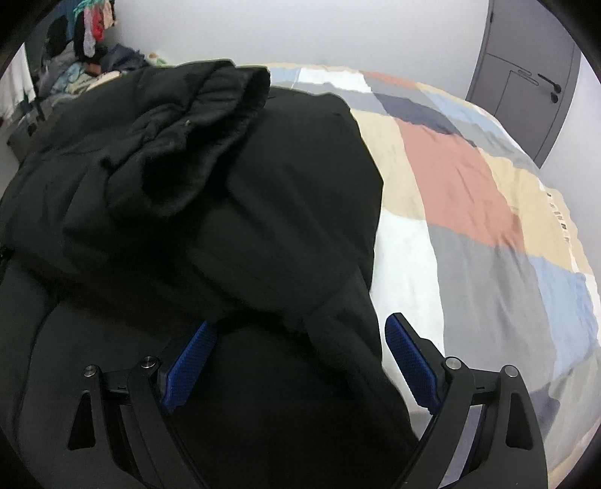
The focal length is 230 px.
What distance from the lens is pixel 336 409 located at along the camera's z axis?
96mm

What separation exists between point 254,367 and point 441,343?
123 mm

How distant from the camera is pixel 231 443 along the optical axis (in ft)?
0.283

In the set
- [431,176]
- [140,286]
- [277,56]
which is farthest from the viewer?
[277,56]

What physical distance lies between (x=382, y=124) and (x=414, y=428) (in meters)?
0.378

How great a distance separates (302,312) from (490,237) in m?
0.226

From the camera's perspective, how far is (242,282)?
10.4cm

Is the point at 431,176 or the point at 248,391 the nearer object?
the point at 248,391

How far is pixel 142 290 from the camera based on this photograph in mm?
122

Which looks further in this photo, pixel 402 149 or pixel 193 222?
pixel 402 149

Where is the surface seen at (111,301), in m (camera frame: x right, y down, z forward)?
(-0.128, 0.033, 0.117)

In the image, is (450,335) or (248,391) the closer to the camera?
(248,391)

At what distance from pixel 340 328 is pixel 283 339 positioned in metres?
0.034

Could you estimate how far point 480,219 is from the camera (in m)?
0.200

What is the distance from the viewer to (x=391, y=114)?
341 mm

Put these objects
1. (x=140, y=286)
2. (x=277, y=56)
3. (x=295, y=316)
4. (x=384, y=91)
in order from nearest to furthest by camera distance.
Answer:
1. (x=295, y=316)
2. (x=140, y=286)
3. (x=384, y=91)
4. (x=277, y=56)

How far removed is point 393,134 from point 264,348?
326 millimetres

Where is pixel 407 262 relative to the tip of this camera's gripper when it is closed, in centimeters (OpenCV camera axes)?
(8.3, -2.9, 3.7)

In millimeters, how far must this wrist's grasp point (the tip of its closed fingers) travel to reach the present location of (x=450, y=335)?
109

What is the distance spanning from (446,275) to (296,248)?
133 mm

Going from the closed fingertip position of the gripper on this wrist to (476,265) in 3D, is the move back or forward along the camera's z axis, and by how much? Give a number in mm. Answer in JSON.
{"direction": "forward", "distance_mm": 37}

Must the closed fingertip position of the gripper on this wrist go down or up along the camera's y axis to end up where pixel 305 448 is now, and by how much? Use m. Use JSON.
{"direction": "down", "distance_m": 0.062}

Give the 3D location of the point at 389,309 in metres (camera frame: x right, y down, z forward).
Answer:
(0.061, 0.038, 0.145)

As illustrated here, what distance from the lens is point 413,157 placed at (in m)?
0.255

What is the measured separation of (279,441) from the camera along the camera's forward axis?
0.288ft

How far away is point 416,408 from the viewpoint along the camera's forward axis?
10.6 centimetres

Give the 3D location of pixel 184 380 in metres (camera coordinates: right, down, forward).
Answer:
(-0.043, 0.048, 0.070)
